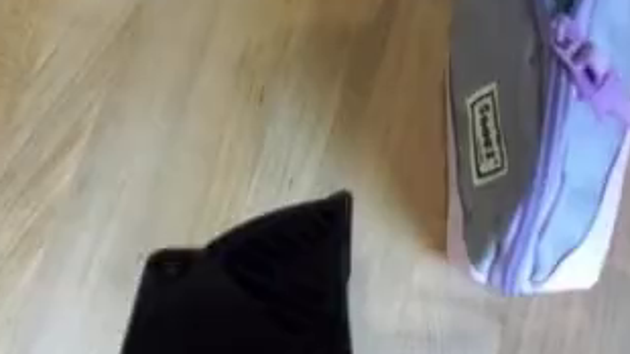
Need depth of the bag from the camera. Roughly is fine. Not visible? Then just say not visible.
The depth is 265 millimetres.
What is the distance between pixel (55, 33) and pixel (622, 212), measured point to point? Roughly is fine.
Straight line: 316 millimetres.
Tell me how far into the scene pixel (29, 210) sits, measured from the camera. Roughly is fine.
It's about 395 millimetres away.
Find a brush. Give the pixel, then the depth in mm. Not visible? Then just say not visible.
not visible
